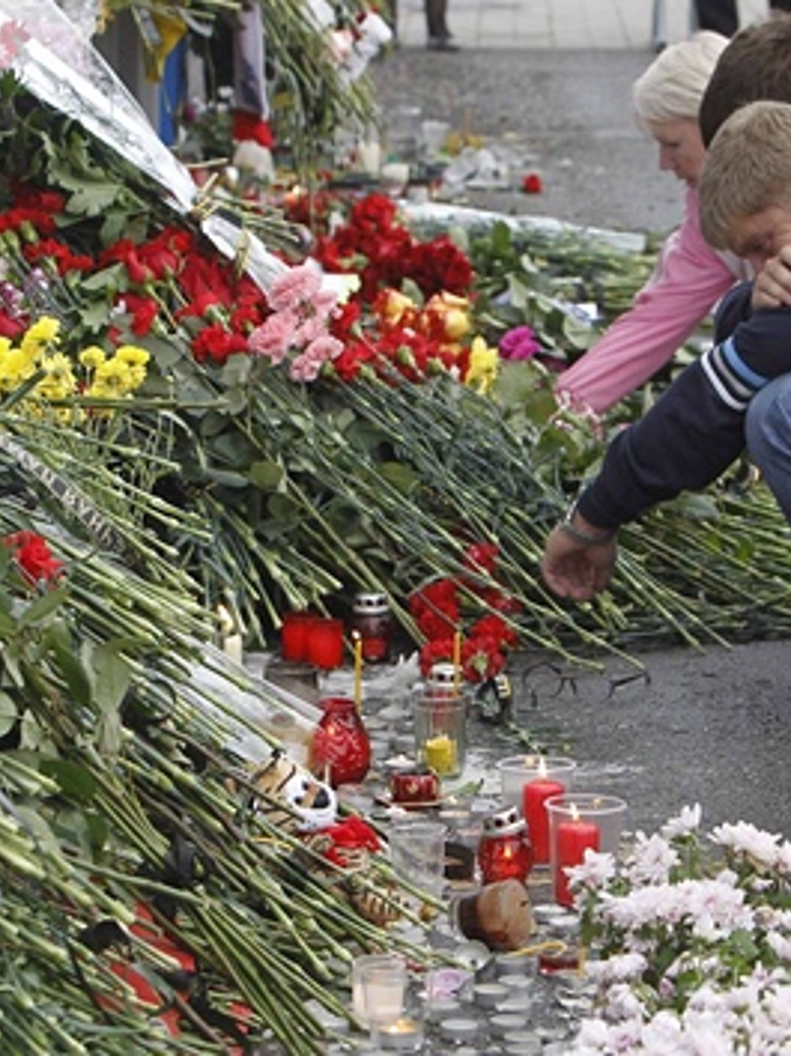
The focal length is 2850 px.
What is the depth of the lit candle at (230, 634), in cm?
441.8
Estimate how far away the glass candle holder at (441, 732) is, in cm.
443.8
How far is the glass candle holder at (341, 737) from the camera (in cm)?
429.7
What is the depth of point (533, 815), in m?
4.172
